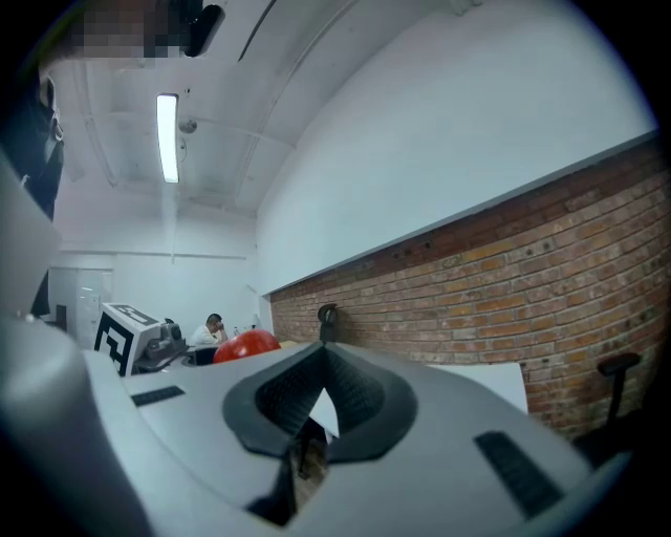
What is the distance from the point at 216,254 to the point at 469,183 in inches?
115.27

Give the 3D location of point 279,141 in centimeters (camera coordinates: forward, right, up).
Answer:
(154.2, -62.2, 152.0)

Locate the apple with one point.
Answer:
(246, 345)

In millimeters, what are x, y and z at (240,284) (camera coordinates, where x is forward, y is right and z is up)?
(2308, -1440, -253)

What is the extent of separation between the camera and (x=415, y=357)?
29.49 inches

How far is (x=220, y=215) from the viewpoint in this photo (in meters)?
2.384

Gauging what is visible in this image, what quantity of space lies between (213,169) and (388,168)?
93.31 inches

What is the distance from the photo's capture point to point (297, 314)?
175.3 cm

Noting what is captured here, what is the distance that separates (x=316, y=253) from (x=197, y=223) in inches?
91.73

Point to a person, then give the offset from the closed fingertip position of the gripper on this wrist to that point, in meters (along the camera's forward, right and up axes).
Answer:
(212, 328), offset (1.486, -1.439, -0.675)

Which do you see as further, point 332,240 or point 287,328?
point 287,328

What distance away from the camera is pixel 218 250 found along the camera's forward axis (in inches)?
87.56

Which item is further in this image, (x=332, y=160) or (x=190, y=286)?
(x=190, y=286)

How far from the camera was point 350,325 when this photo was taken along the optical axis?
1.133 meters

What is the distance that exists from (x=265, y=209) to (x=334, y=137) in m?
1.629

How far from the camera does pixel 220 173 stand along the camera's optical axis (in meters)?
1.835

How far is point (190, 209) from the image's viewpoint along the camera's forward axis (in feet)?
6.787

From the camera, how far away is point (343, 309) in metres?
1.195

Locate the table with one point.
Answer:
[505, 384]

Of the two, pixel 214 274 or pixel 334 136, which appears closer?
pixel 334 136
